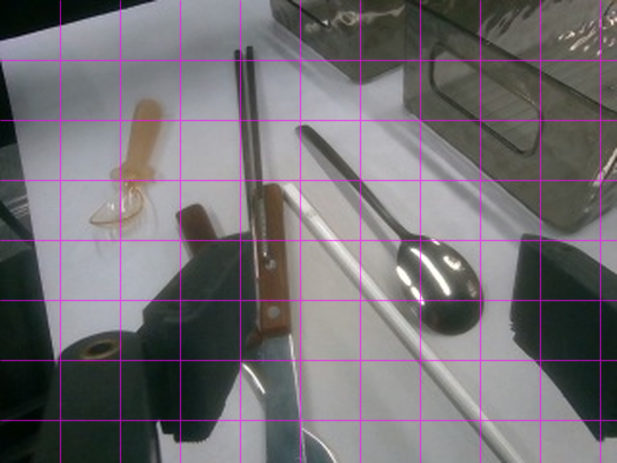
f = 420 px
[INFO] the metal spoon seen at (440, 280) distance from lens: 19 centimetres
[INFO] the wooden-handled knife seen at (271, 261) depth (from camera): 21 centimetres
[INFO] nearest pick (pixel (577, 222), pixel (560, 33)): pixel (577, 222)
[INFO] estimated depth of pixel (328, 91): 32 centimetres
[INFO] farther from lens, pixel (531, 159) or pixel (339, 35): pixel (339, 35)
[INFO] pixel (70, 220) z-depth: 27 centimetres
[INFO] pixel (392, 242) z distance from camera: 23 centimetres
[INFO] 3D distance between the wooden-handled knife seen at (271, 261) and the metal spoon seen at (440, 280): 8 centimetres
